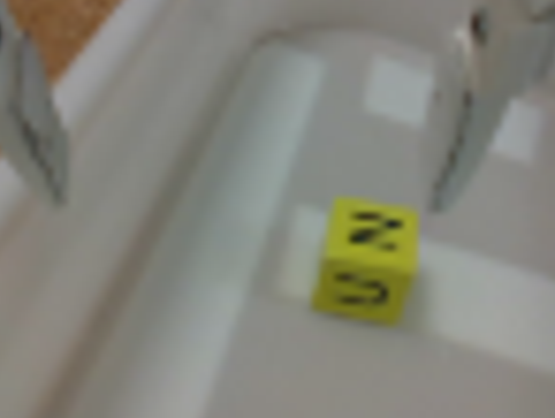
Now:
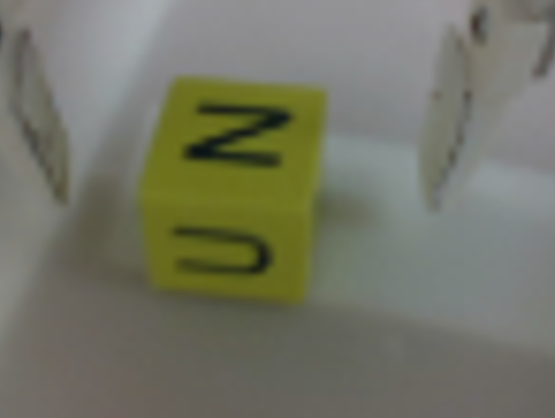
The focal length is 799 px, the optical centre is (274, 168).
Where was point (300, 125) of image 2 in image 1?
[405, 228]
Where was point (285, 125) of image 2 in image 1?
[398, 228]
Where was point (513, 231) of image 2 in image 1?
[502, 299]
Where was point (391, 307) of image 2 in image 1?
[438, 333]
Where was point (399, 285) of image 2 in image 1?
[442, 321]
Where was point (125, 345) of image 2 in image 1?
[300, 337]
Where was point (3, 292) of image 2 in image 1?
[231, 303]
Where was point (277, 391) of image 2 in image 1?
[381, 369]
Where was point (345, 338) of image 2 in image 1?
[415, 346]
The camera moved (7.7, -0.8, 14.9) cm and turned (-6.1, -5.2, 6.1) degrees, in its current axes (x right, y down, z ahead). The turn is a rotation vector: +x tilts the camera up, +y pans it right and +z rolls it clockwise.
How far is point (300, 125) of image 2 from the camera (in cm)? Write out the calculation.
Same point in image 1: (405, 228)
Lens distortion: small
With the camera's turn undone = (405, 228) rotated by (6.1, 5.2, -6.1) degrees = (482, 125)
Disparity in x = 482 - 300 = 182 px
Pixels from centre = 482 - 274 = 208 px
Depth = (focal length * move right - pixels from centre * move ahead) / disparity = (799 * 7.7 - 208 * 14.9) / 182 = (6152.3 - 3099.2) / 182 = 3053.1 / 182 = 16.8 cm
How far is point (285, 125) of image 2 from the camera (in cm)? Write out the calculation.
Same point in image 1: (398, 228)
Lens distortion: small
With the camera's turn undone = (398, 228) rotated by (6.1, 5.2, -6.1) degrees = (474, 126)
Disparity in x = 474 - 285 = 189 px
Pixels from centre = 474 - 274 = 200 px
Depth = (focal length * move right - pixels from centre * move ahead) / disparity = (799 * 7.7 - 200 * 14.9) / 189 = (6152.3 - 2980) / 189 = 3172.3 / 189 = 16.8 cm
